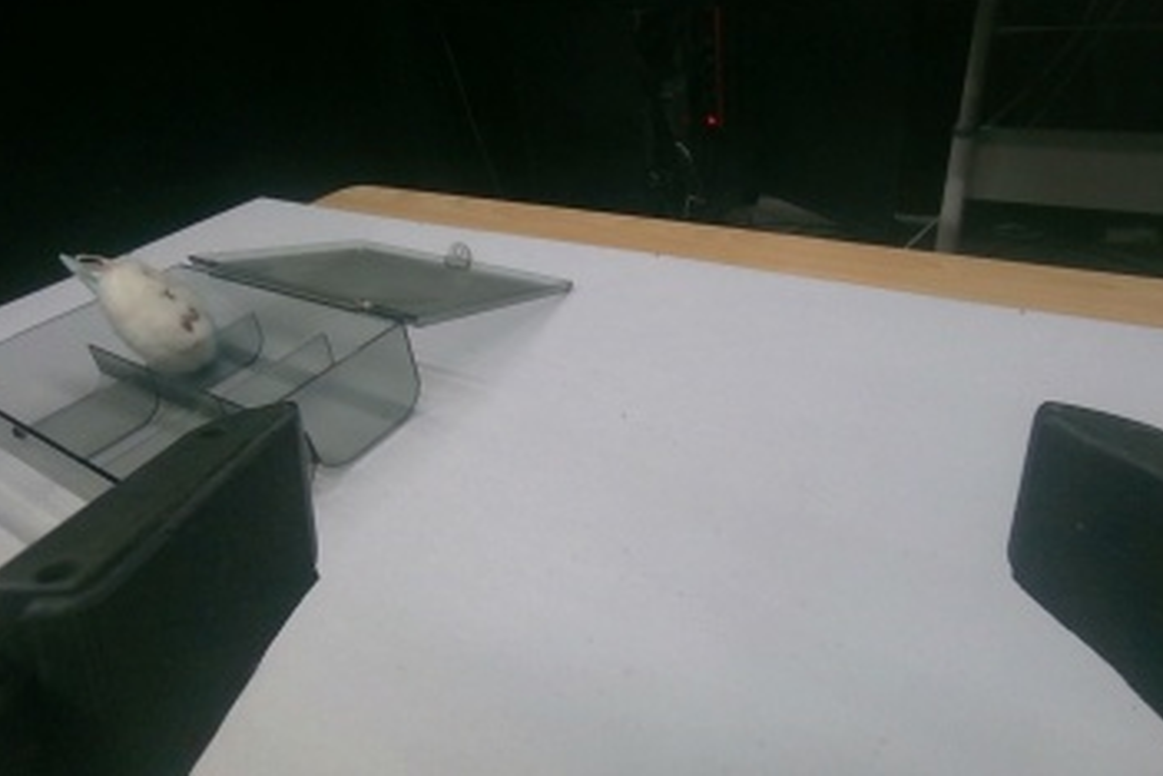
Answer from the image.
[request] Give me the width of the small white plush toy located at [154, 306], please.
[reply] The small white plush toy located at [154, 306]: about 3.7 centimeters.
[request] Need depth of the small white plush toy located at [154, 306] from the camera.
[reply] About 35.1 centimeters.
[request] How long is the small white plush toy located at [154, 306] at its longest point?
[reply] Looks like 7.8 centimeters.
